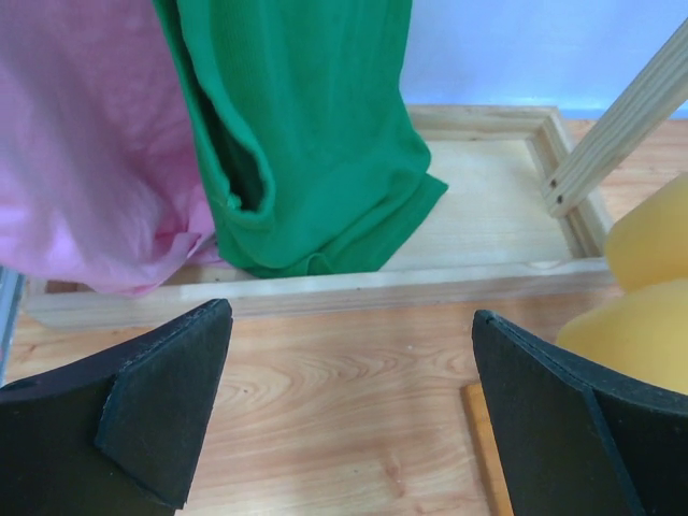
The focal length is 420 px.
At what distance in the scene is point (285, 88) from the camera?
25.2cm

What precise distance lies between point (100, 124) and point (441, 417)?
36.0cm

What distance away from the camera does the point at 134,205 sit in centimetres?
32.0

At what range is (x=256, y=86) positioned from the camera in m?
0.21

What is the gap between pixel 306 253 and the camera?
38.9 centimetres

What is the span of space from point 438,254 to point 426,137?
166 mm

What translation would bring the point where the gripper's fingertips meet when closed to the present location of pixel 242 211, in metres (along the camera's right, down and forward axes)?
(-0.052, -0.043, 0.056)

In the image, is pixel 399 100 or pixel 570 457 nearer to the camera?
pixel 570 457

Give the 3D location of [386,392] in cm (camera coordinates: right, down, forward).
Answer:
(3.3, 12.2, 39.0)

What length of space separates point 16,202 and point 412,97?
501 mm

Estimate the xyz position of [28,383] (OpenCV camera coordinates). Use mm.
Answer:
(-59, 22, 76)

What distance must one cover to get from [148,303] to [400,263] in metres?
0.25

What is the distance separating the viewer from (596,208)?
1.515 feet

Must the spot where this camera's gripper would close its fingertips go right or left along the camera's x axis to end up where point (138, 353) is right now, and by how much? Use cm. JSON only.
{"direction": "left", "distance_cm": 4.8}

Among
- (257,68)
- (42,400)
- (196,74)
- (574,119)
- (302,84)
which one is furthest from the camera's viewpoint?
(574,119)

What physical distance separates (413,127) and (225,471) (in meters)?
0.39

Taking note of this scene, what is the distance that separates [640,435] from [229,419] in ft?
1.16

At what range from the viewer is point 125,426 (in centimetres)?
8.3

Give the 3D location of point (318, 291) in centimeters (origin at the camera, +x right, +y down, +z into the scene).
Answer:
(-2.9, 2.7, 37.5)

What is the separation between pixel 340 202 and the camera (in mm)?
414

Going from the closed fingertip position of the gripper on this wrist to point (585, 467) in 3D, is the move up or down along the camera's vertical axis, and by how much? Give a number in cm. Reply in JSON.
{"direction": "down", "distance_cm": 2.0}

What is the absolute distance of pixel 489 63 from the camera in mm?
548

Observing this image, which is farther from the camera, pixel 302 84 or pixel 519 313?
pixel 519 313

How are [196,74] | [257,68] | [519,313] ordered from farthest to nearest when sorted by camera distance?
[519,313], [257,68], [196,74]

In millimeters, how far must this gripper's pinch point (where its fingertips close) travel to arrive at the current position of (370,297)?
251

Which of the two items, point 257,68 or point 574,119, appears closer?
point 257,68

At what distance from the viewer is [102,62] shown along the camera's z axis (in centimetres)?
24.2
